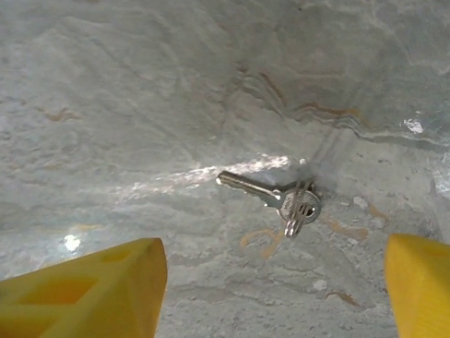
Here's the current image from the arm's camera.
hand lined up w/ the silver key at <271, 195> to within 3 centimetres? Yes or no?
yes
